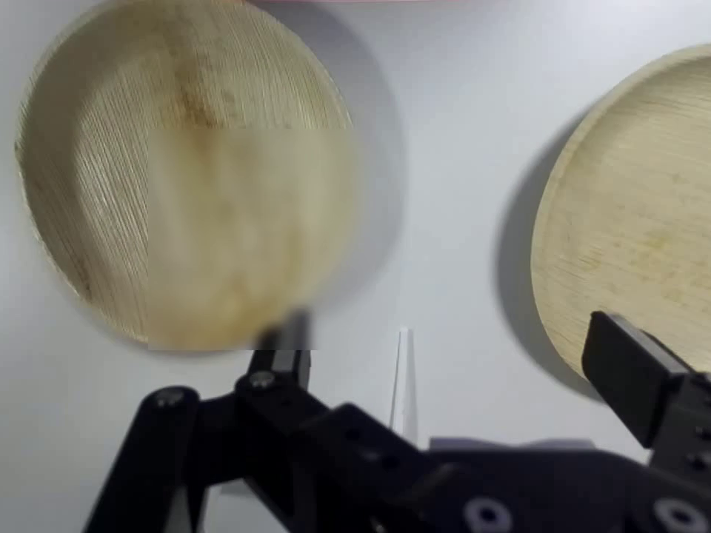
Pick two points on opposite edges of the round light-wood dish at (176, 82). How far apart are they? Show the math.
True size: about 24.6 cm
Edges: (21, 175), (355, 175)
Size in pixels = 355 - 21 = 334 px
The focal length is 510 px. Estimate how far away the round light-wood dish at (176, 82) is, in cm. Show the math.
Distance = focal length * true size / size in pixels = 510 * 24.6 / 334 = 37.6 cm
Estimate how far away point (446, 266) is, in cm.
38.4
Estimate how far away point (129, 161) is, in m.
0.384
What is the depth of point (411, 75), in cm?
36.1
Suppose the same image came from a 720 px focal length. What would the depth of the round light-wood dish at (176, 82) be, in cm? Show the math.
Distance = focal length * true size / size in pixels = 720 * 24.6 / 334 = 53.0 cm
